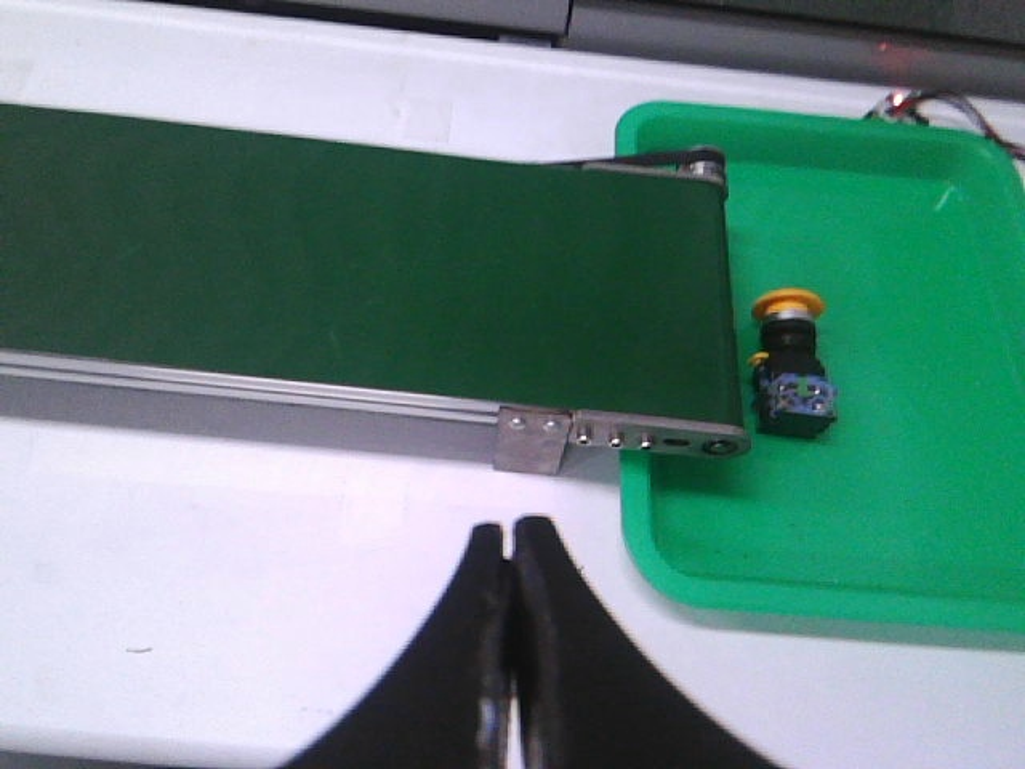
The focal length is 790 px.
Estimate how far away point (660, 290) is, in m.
0.385
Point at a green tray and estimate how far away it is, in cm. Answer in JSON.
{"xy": [897, 531], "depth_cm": 40.0}
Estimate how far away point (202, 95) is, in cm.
51.6
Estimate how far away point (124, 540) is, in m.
0.367
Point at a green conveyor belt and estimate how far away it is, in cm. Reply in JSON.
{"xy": [354, 265], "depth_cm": 37.8}
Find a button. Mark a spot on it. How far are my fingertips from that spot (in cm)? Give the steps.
Where the fingertips would meet: pixel (527, 582), depth ≈ 11.7 cm
Button: pixel (788, 362), depth ≈ 41.1 cm
Forward = object depth - fingertip depth = 41.1 - 11.7 = 29.4 cm
Right of the fingertips ≈ 14.3 cm
Down from the fingertips ≈ -3.4 cm
Straight-line distance = sqrt(forward^2 + right^2 + down^2) = sqrt(29.4^2 + 14.3^2 + (-3.4)^2) = 32.9 cm
